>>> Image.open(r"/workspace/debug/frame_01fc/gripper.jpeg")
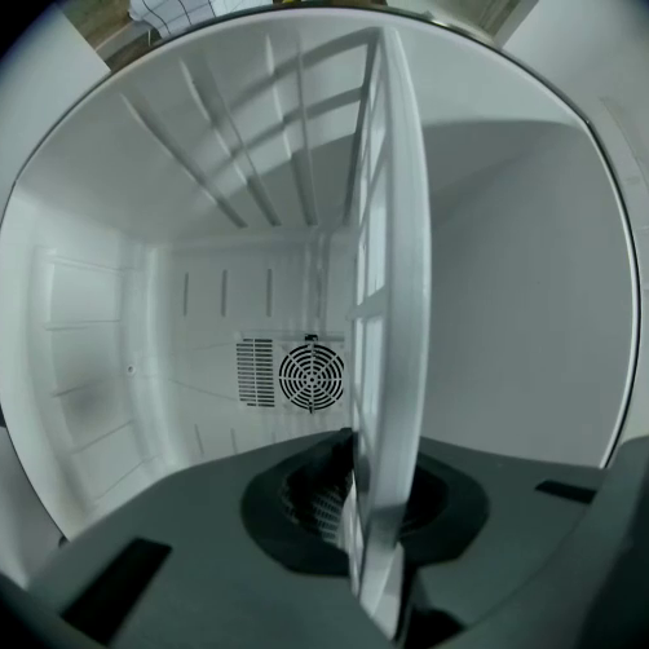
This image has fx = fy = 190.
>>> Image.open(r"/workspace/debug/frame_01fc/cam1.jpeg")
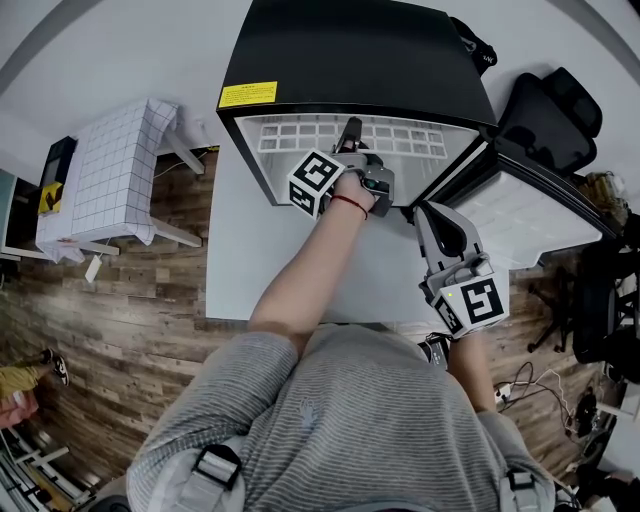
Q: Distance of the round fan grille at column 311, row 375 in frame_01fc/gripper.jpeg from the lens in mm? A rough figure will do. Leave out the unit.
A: 224
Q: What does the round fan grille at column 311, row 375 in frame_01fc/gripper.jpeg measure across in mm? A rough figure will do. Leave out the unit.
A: 83
